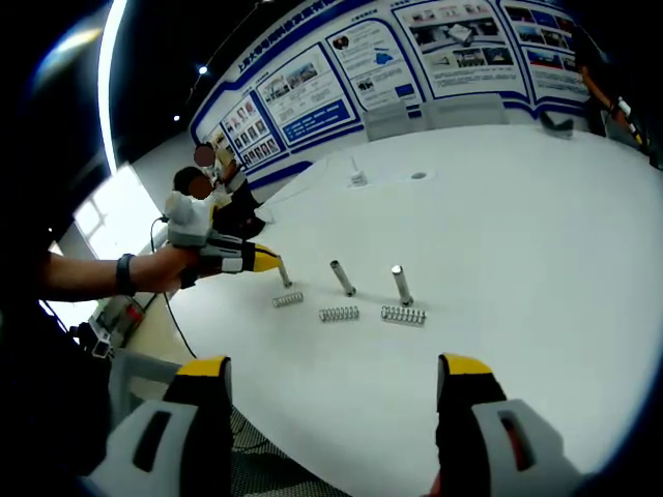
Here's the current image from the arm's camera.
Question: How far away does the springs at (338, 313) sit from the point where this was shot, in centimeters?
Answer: Roughly 27.5 centimeters.

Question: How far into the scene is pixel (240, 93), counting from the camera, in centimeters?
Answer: Roughly 228.1 centimeters.

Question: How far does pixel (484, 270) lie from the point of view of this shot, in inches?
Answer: 8.9 inches from the camera.

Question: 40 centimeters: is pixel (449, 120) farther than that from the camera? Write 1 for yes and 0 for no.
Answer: 1

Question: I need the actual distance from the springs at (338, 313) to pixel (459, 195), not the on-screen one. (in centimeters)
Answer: About 32.1 centimeters, straight-line.

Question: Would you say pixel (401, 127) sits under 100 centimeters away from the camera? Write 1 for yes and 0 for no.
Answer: 0

